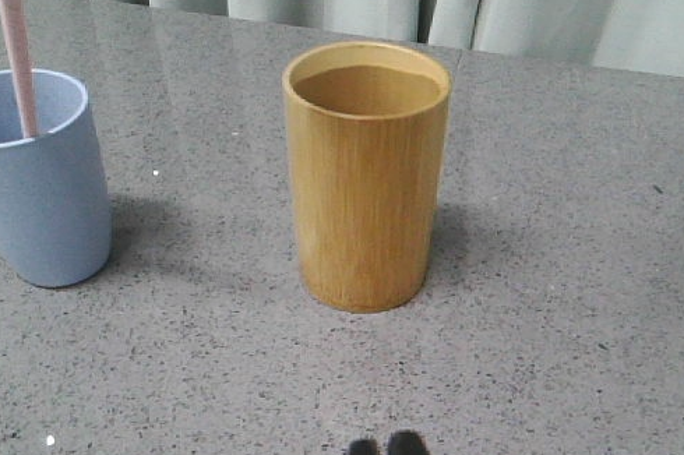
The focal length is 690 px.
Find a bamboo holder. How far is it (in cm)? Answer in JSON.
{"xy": [365, 101], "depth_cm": 37.2}
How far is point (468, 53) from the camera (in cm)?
64.9
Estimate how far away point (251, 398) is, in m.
0.35
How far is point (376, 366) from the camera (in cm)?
37.4
